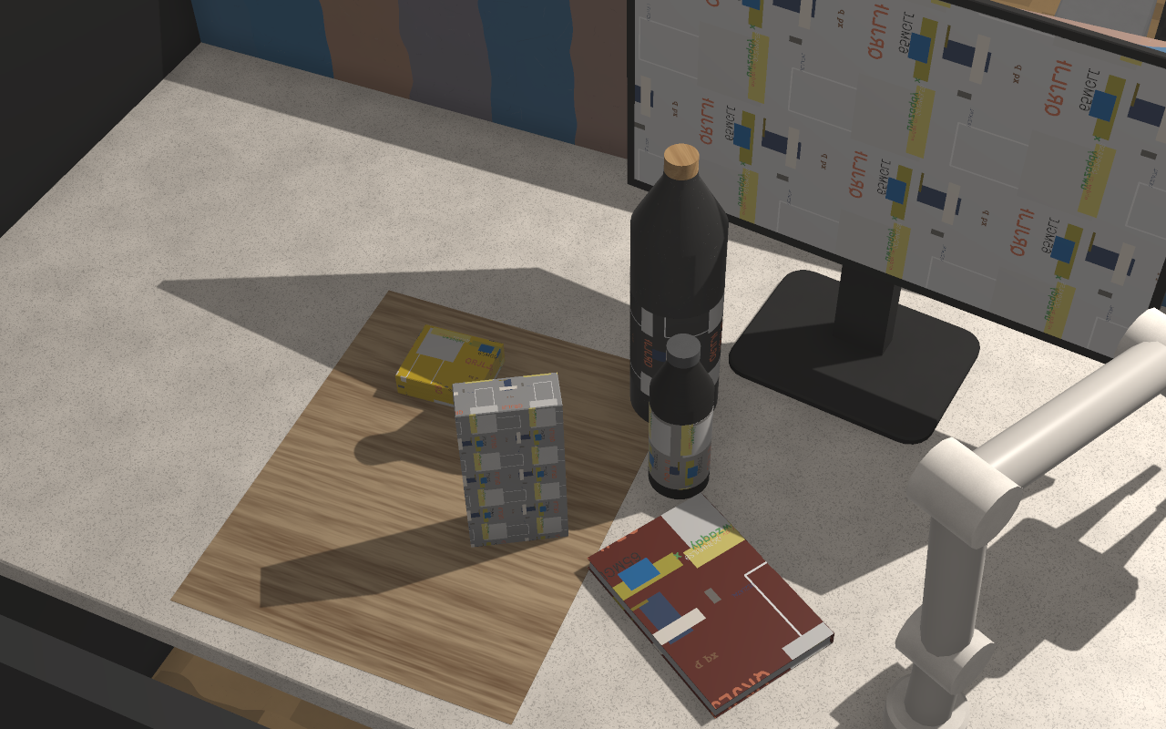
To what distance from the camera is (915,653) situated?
3.980 ft

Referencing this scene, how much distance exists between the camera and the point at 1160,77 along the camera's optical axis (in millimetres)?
1208

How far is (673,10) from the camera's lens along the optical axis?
142.5cm

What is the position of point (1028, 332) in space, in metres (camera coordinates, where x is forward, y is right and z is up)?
(1.450, 0.413, 0.030)

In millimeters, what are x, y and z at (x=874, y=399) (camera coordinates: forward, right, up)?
(1550, 288, -35)

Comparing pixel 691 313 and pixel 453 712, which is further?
pixel 691 313

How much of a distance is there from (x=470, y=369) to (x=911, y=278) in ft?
1.442

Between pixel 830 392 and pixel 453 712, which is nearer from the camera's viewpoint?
pixel 453 712

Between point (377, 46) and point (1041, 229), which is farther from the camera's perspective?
point (377, 46)

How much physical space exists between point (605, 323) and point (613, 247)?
118 mm

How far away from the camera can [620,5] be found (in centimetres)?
167.1

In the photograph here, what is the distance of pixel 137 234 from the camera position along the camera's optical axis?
175.3 centimetres

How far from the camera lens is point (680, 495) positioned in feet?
4.849

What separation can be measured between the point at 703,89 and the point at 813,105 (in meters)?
0.114

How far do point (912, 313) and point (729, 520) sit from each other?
33.1 cm

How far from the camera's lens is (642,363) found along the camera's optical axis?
1.492 meters

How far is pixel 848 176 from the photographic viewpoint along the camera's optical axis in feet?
4.733
